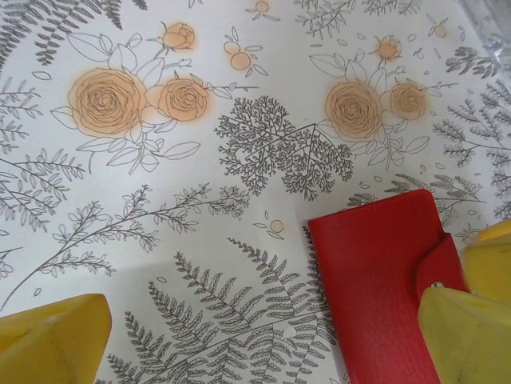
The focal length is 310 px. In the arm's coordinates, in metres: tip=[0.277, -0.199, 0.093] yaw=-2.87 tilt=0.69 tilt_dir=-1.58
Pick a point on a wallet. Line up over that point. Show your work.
Wallet: pixel (384, 250)
Going straight down, the gripper lands at: (232, 285)
Offset right in the picture ≈ 0.083 m
Offset up in the picture ≈ 0.017 m
Picture right, in the arm's axes = (cos(yaw), sin(yaw)) = (cos(-2.87), sin(-2.87)) = (-0.963, -0.268)
Picture up, in the arm's axes = (-sin(yaw), cos(yaw)) = (0.268, -0.963)
Move = offset right · picture right + offset up · picture up = 0.083 · (-0.963, -0.268) + 0.017 · (0.268, -0.963) = (-0.075, -0.039) m
Goal = tip + move = (0.277, -0.199) + (-0.075, -0.039) = (0.202, -0.238) m
Distance to move = √((-0.075)² + (-0.039)²) = 0.085 m
Lined up already (within 0.02 m)? 0.085 ≥ 0.02, so no
